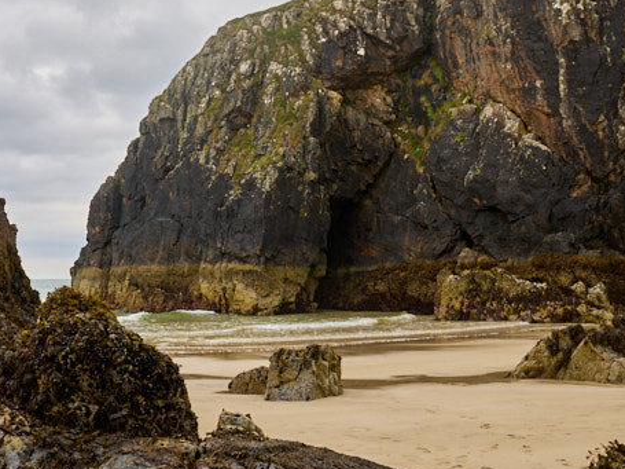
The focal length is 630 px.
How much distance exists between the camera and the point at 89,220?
6095 centimetres

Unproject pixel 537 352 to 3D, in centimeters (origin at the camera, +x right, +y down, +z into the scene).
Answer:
(411, 217, 1147)

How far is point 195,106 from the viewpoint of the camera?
56.4 m

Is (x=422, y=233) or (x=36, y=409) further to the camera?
(x=422, y=233)

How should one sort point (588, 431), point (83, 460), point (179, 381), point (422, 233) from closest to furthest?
point (83, 460)
point (179, 381)
point (588, 431)
point (422, 233)

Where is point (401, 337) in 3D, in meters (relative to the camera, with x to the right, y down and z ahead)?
(3.37, 3.92, 23.75)

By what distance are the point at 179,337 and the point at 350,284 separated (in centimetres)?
2295

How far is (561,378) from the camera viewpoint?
36.0ft

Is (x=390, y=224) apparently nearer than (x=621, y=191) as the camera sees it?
No

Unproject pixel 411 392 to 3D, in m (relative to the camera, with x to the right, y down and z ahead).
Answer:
(1.63, 2.62, 10.35)

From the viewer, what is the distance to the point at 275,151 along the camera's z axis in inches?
1876

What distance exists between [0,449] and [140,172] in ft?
185

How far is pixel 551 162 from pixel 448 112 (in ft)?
30.6

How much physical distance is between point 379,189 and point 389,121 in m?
5.52

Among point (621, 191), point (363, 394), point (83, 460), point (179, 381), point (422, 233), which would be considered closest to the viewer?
point (83, 460)

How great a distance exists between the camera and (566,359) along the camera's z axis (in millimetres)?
11165

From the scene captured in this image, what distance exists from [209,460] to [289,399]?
5836 millimetres

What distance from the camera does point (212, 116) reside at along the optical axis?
54.3 m

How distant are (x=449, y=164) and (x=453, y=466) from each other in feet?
133

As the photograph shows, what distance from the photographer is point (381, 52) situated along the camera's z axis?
50.3 m

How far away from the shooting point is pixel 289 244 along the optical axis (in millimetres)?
45106

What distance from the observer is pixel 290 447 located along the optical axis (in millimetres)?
4780

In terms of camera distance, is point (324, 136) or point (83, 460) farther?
point (324, 136)
